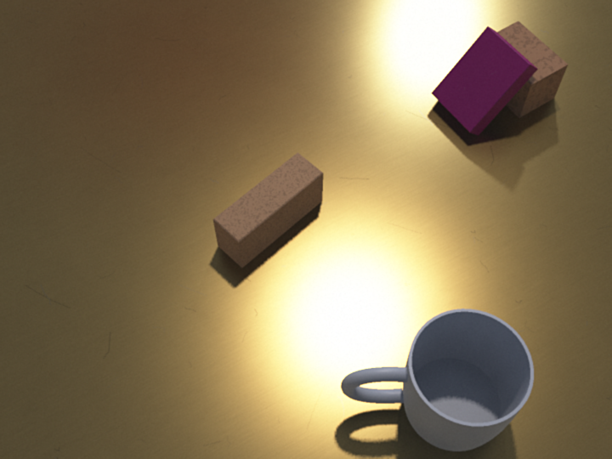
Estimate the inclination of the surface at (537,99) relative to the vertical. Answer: ~0 deg
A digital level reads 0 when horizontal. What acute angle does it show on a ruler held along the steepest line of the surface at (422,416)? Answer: ~88 deg
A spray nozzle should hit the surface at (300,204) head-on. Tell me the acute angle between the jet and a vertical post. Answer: ~90 deg
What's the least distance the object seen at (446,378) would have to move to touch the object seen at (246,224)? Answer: ~13 cm
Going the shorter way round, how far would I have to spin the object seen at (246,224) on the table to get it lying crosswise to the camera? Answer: ~45 deg
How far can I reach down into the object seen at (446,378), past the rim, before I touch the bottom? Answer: ~7 cm
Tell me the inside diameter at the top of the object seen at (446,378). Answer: ~7 cm
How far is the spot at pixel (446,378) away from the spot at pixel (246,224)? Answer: ~18 cm
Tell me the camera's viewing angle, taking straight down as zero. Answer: ~32 deg
